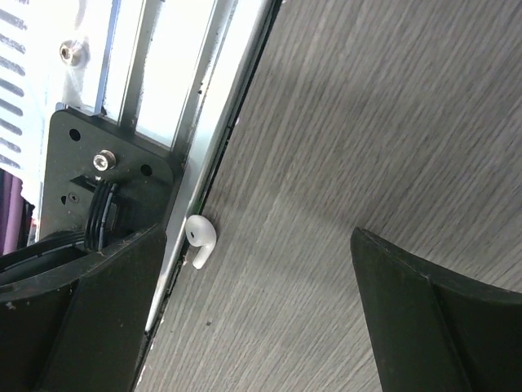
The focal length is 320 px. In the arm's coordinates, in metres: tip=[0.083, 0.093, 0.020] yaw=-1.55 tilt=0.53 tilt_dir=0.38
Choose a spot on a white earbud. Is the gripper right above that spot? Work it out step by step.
White earbud: pixel (200, 232)
Going straight down, the gripper lands at: (262, 220)
Error right in the picture ~ -0.030 m
Error up in the picture ~ -0.005 m
Picture right, in the arm's axes = (cos(yaw), sin(yaw)) = (cos(-1.55), sin(-1.55)) = (0.021, -1.000)
Picture up, in the arm's axes = (-sin(yaw), cos(yaw)) = (1.000, 0.021)
Move = error right * picture right + error up * picture up = -0.030 * (0.021, -1.000) + (-0.005) * (1.000, 0.021) = (-0.006, 0.030) m
Target = tip + move = (0.083, 0.093) + (-0.006, 0.030) = (0.077, 0.123) m
Distance to move = sqrt((-0.006)**2 + 0.030**2) = 0.031 m
Lined up (within 0.02 m)? 0.031 >= 0.02, so no
